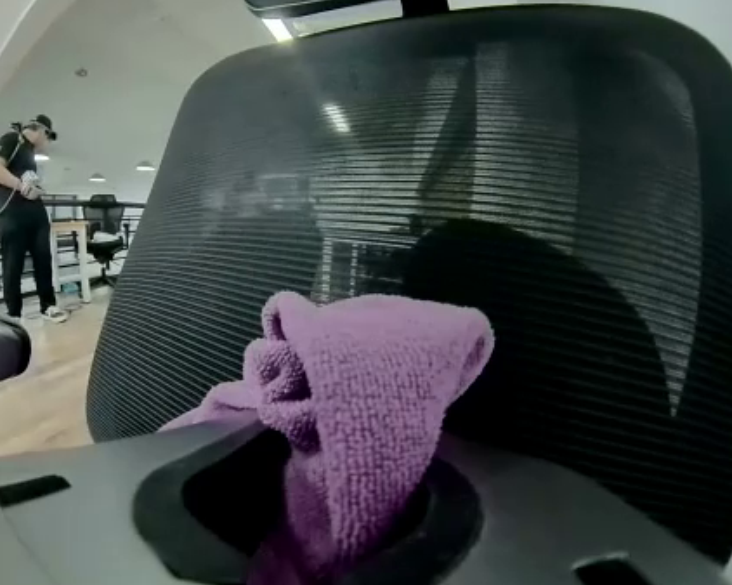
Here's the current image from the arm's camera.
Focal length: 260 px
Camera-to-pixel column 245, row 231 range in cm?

15.0

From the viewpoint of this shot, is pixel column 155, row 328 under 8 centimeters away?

Nope

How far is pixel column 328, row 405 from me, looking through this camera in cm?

6.8

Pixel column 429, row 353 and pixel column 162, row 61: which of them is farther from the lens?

pixel column 162, row 61

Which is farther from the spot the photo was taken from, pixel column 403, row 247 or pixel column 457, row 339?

pixel column 403, row 247

